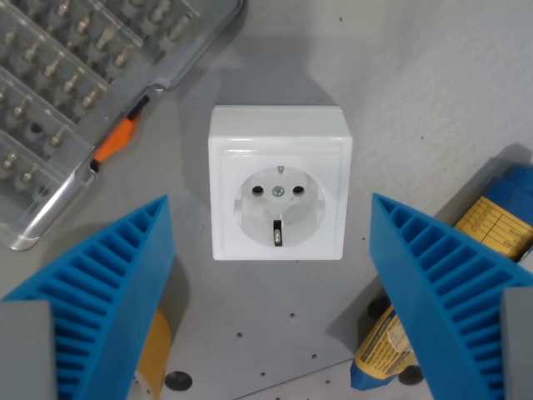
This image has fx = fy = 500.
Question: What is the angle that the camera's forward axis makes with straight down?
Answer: 26 degrees

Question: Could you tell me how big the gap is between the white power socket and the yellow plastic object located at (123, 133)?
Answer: 4 centimetres

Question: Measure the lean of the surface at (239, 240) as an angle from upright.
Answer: 89 degrees

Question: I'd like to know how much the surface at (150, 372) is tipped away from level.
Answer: 90 degrees

